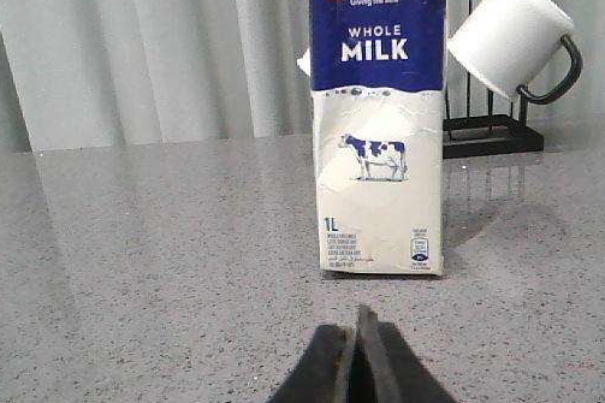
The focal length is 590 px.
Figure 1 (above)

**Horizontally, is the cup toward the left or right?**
Right.

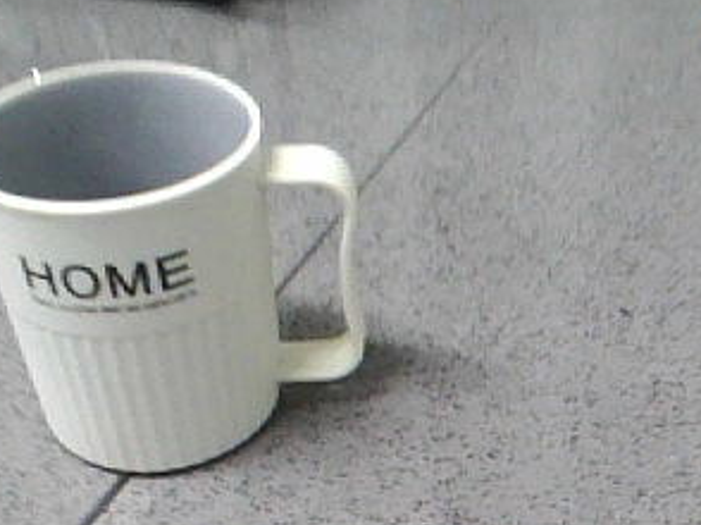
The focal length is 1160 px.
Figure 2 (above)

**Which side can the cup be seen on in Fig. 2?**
Left.

